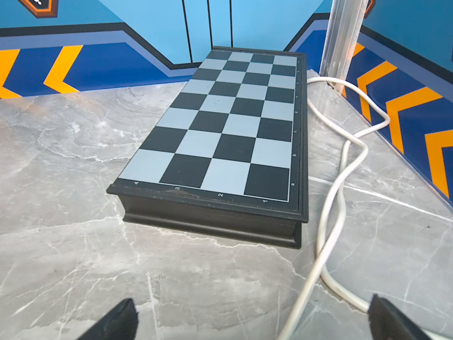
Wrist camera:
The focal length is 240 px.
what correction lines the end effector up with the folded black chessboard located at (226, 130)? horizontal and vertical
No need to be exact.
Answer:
I'd say 3 cm to the left and 2 cm up.
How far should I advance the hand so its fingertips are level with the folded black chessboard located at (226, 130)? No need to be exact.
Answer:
About 18 cm.
